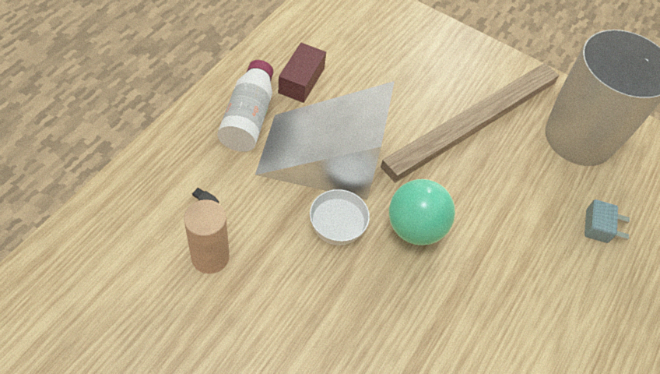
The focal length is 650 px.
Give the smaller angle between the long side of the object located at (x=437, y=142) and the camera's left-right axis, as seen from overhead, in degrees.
38
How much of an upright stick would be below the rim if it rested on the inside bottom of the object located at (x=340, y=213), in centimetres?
1.3
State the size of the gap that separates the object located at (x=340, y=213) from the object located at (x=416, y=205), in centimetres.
2.0
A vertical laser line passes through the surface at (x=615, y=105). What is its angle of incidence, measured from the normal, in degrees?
90
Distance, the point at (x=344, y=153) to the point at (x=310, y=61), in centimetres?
17.0
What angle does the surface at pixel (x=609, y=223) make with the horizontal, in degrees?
0
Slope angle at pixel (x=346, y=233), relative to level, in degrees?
0
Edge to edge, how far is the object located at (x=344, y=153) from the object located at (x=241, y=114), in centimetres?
1.3
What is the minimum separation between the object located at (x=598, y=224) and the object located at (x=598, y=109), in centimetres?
5.7
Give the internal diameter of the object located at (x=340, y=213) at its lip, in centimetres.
5.9
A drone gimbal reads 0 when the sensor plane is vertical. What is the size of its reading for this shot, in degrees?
56
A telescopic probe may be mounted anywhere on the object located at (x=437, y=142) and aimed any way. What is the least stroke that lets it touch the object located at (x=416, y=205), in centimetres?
2.9
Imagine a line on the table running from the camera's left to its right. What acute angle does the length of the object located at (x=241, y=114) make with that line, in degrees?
79
